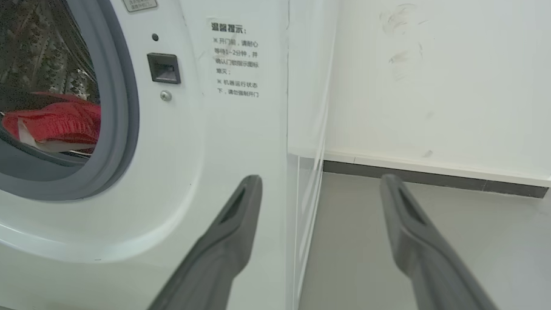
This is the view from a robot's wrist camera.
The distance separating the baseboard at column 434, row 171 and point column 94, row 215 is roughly 0.812 m.
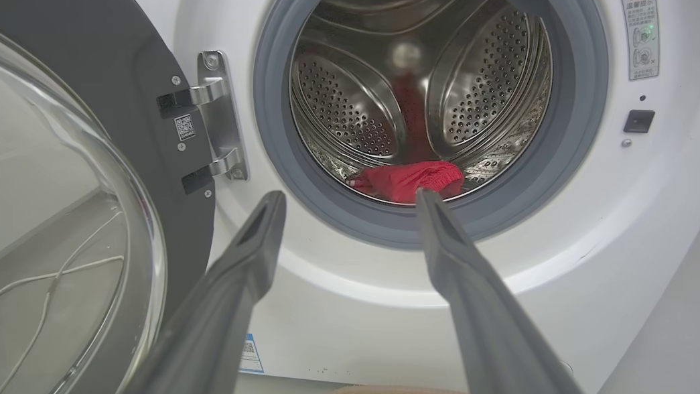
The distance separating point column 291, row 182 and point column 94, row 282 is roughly 0.196 m.
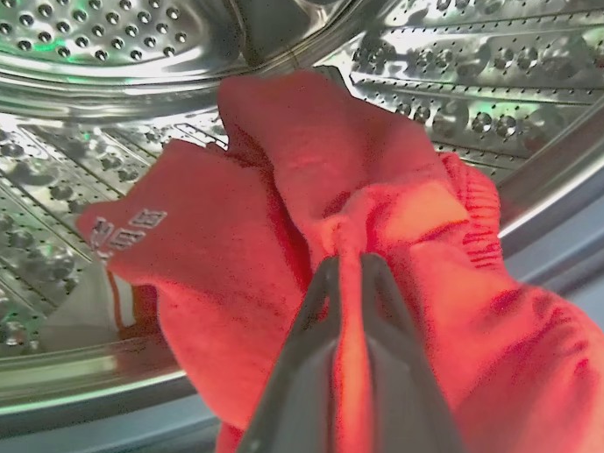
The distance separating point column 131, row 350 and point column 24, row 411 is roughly 0.038 m.
